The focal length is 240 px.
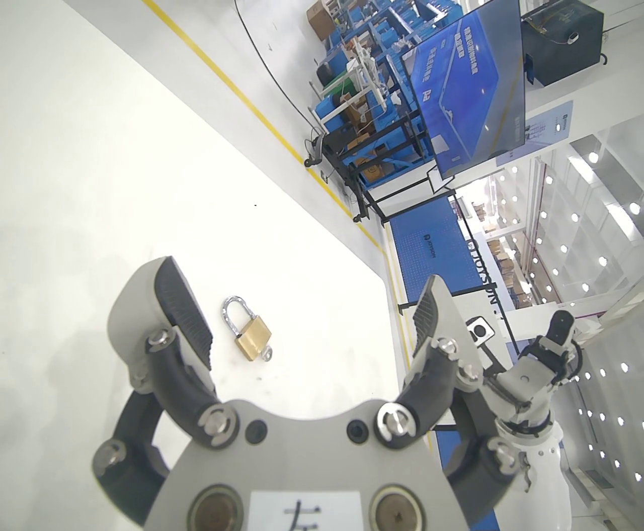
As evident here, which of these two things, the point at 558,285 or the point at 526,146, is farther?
the point at 558,285

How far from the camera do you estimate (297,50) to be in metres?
3.016

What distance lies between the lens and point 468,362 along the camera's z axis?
0.076m

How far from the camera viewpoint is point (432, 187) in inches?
115.99

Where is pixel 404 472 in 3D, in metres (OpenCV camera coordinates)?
(0.022, 0.050, 0.055)

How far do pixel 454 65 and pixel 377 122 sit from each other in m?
1.193

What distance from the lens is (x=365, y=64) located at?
9.277 feet

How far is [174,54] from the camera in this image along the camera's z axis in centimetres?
132.7

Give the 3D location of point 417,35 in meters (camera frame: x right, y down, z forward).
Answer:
(1.443, -3.171, 3.103)

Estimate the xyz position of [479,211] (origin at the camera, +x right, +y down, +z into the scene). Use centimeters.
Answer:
(401.2, -128.5, 566.9)

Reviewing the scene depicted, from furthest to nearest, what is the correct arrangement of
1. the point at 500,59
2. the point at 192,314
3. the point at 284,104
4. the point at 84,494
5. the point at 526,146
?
1. the point at 526,146
2. the point at 284,104
3. the point at 500,59
4. the point at 84,494
5. the point at 192,314

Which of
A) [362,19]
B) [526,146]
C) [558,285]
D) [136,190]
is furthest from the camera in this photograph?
[558,285]

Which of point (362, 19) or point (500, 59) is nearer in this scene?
point (500, 59)

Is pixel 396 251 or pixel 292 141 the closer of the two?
pixel 292 141

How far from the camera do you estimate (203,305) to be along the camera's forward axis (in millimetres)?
259

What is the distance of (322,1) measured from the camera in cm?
393.4

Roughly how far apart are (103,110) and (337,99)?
11.977 ft

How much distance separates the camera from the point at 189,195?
0.927ft

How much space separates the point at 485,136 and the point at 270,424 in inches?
116.43

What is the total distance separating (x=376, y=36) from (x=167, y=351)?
17.057 ft

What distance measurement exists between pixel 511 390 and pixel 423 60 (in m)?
2.328

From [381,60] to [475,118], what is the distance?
2.242m

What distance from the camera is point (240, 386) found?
270 mm
